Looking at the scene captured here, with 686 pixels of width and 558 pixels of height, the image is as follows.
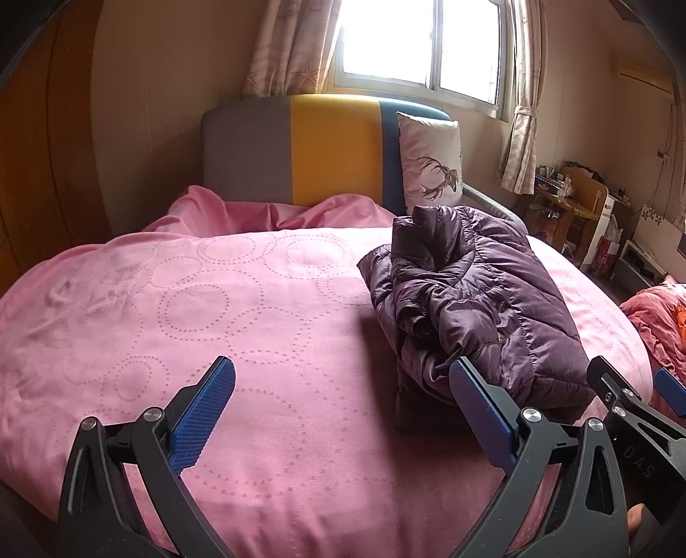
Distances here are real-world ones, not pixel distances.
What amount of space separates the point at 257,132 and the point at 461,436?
111.4 centimetres

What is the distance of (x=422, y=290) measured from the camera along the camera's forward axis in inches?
8.52

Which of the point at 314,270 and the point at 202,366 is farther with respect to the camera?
the point at 314,270

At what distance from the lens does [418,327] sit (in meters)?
0.199

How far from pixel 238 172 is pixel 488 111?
1.563 m

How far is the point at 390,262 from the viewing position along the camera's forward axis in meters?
0.298

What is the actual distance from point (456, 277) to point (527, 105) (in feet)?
5.546

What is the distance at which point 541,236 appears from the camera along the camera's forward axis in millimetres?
1467

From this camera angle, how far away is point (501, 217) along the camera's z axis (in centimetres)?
89.9

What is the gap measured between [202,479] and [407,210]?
1.094 metres

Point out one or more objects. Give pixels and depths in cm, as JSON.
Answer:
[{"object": "purple quilted puffer jacket", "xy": [471, 300], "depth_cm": 19.8}, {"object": "pink bed", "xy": [214, 322], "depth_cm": 30.8}]

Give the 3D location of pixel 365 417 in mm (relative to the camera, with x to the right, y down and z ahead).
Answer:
(21, 117, 219)

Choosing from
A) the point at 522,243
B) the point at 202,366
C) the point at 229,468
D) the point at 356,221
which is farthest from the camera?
the point at 356,221

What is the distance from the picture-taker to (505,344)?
17.8 centimetres

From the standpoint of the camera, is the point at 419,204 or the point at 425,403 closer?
the point at 425,403

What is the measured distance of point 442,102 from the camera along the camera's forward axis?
1173mm

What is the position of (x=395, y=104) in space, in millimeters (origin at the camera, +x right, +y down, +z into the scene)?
(237, -819, 963)

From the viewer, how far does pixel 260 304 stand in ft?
1.126
